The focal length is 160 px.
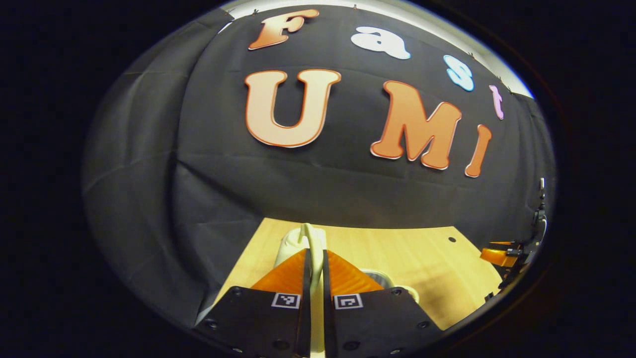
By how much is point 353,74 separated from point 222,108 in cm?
48.2

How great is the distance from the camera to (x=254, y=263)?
447mm

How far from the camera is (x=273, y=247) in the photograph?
1.833 ft

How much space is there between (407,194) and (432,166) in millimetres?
186

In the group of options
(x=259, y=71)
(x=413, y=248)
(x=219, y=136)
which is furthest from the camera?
(x=413, y=248)

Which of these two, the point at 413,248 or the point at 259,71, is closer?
the point at 259,71

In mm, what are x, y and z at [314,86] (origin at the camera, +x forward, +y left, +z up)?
(421, 15, 349)

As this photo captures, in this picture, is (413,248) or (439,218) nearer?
(413,248)

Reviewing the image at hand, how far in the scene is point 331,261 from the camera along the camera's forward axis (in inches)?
4.53

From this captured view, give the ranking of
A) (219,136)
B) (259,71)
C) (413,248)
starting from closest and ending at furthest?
(259,71)
(219,136)
(413,248)

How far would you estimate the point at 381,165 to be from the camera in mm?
569

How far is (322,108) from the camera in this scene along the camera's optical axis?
0.461 meters

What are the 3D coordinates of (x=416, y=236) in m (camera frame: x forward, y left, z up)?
(0.703, -0.534, -0.336)

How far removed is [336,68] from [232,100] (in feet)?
1.241

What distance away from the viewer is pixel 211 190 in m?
0.616

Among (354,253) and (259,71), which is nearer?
(259,71)

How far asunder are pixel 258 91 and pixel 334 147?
0.352 m

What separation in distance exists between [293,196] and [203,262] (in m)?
0.710

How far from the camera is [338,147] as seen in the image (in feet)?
1.754

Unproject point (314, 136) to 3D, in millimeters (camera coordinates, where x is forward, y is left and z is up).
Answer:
(515, 14, 175)

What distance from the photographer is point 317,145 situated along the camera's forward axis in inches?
20.90

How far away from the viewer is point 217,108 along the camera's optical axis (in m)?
0.447

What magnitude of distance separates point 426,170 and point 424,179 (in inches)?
1.99
